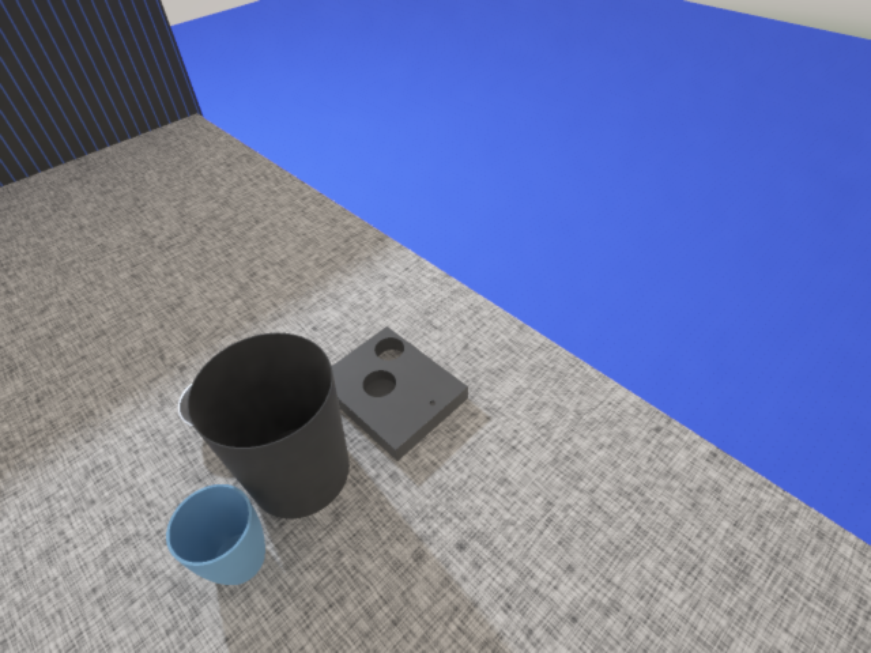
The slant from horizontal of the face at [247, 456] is 87°.
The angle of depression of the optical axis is 47°.
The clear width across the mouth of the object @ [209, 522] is 7 cm.
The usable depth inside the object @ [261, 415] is 16 cm.
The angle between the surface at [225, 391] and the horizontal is 87°.
